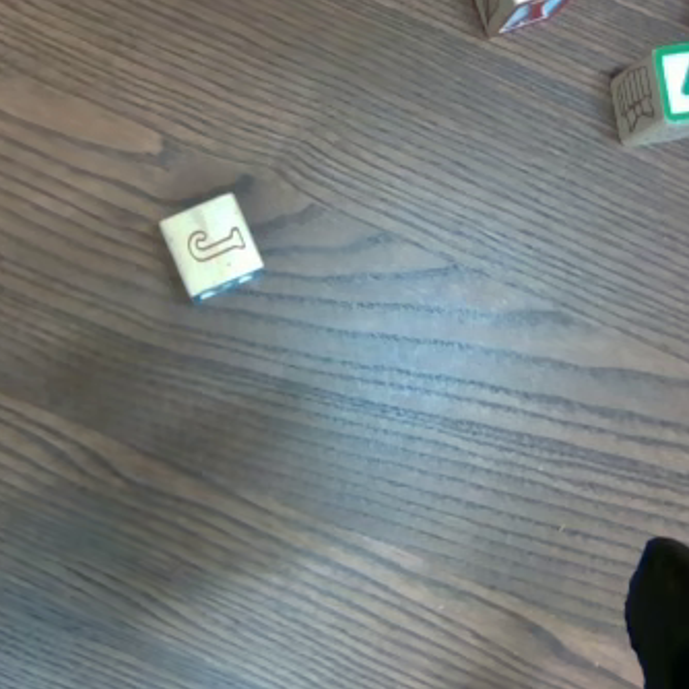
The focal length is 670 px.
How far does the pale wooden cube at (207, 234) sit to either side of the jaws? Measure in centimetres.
Left: 2.3 cm
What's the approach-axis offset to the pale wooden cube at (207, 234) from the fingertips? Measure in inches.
6.6 in
